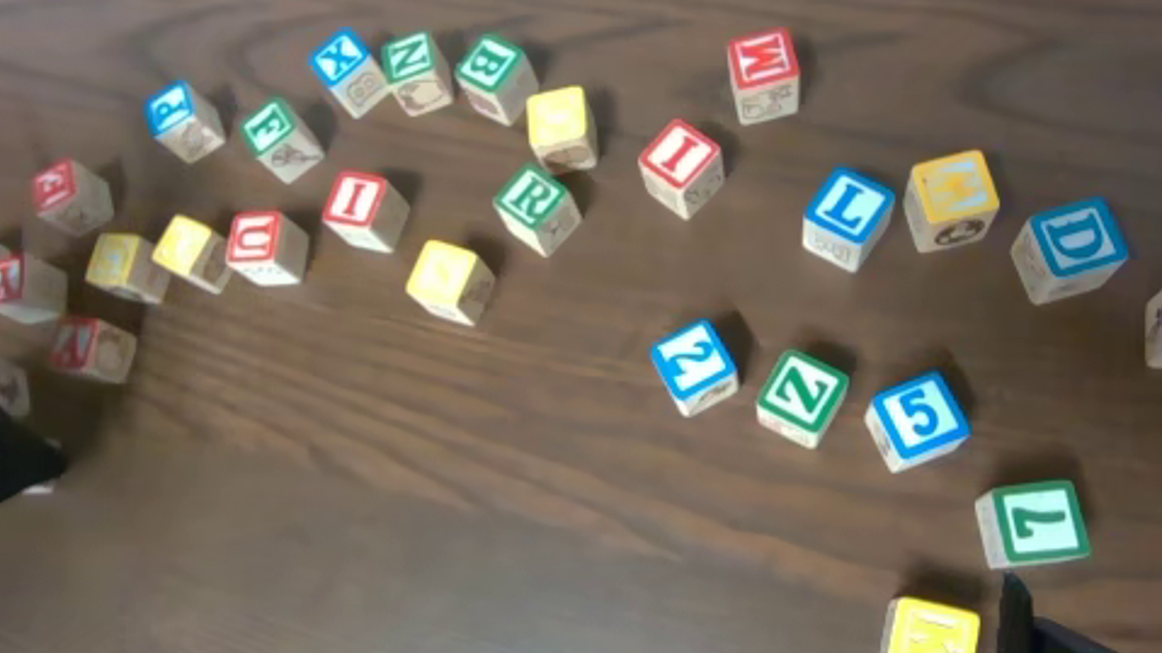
Along the horizontal axis of the image, is the blue-faced cube seen at (690, 355) left or right of the yellow cube seen at (932, 629)?
1) left 2) right
1
To reach the blue-faced cube seen at (690, 355), which vertical direction in the picture must the yellow cube seen at (932, 629) travel?
1) down 2) up
2
With fingers that open to 70 millimeters, is the blue-faced cube seen at (690, 355) too wide for the gripper to close around it?
1) Yes 2) No
2
